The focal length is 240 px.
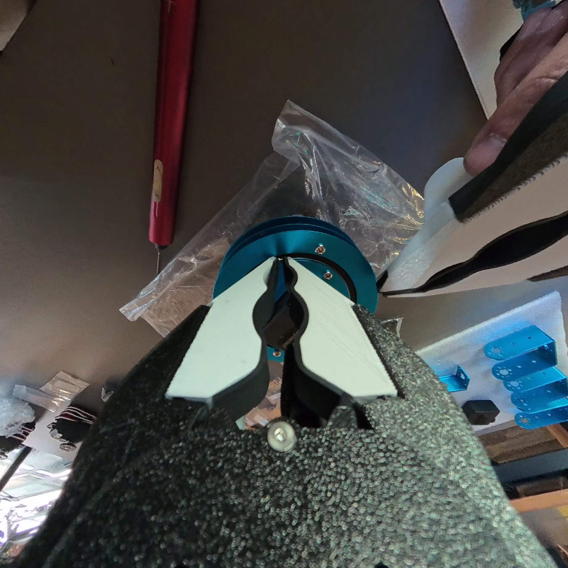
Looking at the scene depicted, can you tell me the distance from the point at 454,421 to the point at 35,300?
364mm

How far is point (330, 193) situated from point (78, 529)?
213 mm

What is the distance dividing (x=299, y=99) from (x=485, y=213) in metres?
0.145

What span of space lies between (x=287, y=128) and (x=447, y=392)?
187 mm

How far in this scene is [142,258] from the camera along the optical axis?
231 mm

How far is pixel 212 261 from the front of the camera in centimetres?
23.2

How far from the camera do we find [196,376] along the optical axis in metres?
0.068

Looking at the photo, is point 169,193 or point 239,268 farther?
point 169,193

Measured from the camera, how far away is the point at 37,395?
0.341 meters

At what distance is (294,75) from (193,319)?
0.574 ft

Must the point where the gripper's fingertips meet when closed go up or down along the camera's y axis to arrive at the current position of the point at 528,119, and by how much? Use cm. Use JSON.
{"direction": "up", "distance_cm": 3.7}

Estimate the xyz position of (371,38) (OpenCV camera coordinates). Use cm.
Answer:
(5.6, -15.7, 15.2)

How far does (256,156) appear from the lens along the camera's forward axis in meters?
0.186

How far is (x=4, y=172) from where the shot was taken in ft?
0.614

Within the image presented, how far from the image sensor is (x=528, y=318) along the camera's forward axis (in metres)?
0.286

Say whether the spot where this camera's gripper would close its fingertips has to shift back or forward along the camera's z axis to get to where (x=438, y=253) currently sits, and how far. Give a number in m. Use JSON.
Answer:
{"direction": "back", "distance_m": 0.042}

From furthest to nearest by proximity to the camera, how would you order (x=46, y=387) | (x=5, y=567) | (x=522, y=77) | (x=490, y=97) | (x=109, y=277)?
(x=5, y=567)
(x=46, y=387)
(x=109, y=277)
(x=490, y=97)
(x=522, y=77)

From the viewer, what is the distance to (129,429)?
2.22 inches

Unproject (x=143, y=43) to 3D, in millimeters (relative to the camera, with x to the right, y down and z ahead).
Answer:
(-89, -152, 151)

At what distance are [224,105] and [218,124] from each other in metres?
0.013

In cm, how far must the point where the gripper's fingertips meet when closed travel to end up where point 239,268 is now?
3.0

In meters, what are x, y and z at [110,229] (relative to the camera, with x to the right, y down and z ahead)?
(-0.156, -0.049, 0.214)

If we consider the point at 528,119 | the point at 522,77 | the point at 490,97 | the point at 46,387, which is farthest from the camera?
the point at 46,387

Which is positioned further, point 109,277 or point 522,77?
point 109,277

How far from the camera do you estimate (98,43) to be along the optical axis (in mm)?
150

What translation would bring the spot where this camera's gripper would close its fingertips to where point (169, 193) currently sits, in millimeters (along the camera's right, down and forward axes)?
(-88, -55, 33)
